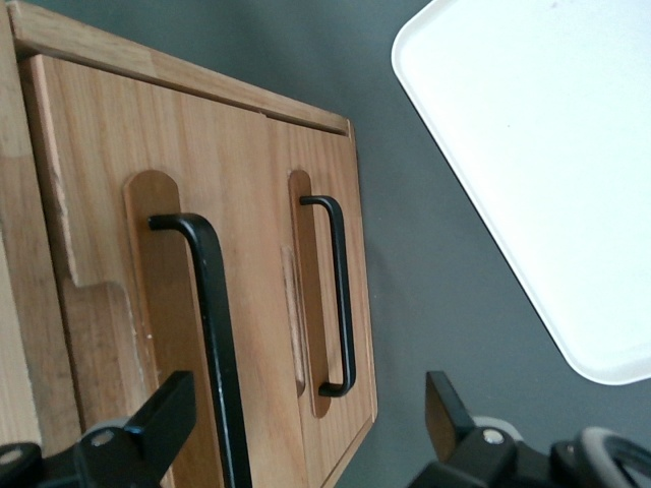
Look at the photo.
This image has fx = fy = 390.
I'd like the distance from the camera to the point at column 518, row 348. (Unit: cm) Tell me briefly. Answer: I'd estimate 38.7 centimetres.
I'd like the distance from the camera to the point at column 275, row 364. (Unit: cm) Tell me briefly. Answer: I'd estimate 27.5 centimetres.
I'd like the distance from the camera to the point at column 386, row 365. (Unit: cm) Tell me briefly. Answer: I'd estimate 45.8 centimetres.
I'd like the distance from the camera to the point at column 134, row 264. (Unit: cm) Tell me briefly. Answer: I'd estimate 17.7 centimetres.
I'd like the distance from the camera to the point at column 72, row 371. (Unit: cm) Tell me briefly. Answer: I'd estimate 15.4 centimetres.
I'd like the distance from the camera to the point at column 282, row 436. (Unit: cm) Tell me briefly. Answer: I'd estimate 28.0 centimetres.
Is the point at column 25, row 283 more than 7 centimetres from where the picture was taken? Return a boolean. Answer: True
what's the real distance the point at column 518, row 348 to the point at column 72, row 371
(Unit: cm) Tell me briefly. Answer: Roughly 37.4 centimetres.
